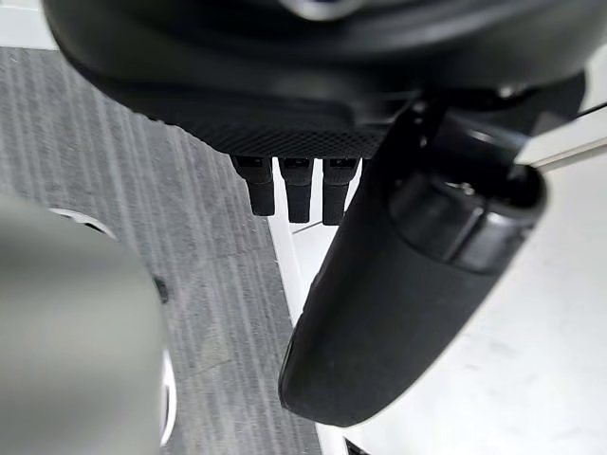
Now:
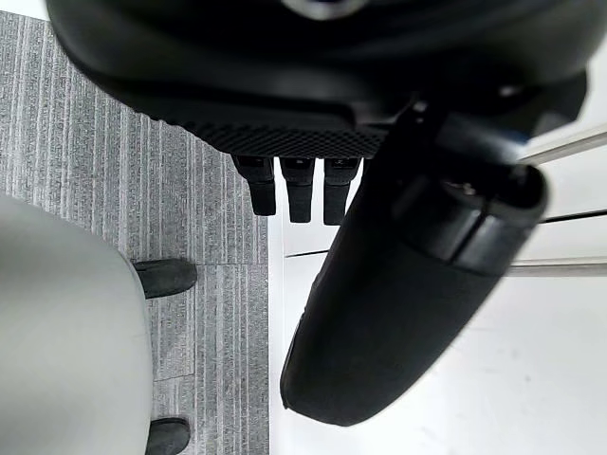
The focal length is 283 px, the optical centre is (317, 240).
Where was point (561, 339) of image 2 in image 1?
[561, 221]
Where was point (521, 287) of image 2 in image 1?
hidden
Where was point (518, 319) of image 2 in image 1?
hidden
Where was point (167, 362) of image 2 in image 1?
[204, 354]
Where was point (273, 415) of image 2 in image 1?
hidden
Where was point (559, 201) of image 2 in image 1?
hidden
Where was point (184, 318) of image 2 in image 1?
[210, 311]
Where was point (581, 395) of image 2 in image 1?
[585, 258]
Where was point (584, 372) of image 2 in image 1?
[584, 239]
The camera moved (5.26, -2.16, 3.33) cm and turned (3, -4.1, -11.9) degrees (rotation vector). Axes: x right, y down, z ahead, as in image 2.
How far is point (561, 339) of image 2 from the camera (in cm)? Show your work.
Same point in image 1: (561, 221)
Lens distortion: small
With the camera's turn undone = (561, 221) rotated by (-3, 4.1, 11.9) degrees = (596, 291)
Disparity in y = 291 - 339 = -48 px
Pixels from centre = 291 - 240 = 51 px
Depth = (focal length · move down - pixels from centre · move ahead) / disparity = (283 · (-2.16) - 51 · 3.33) / (-48) = (-611.28 - 169.83) / (-48) = -781.11 / (-48) = 16.3 cm
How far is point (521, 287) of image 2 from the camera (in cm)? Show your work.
Same point in image 1: hidden, so can't triangulate
Estimated depth ≈ 18.4 cm
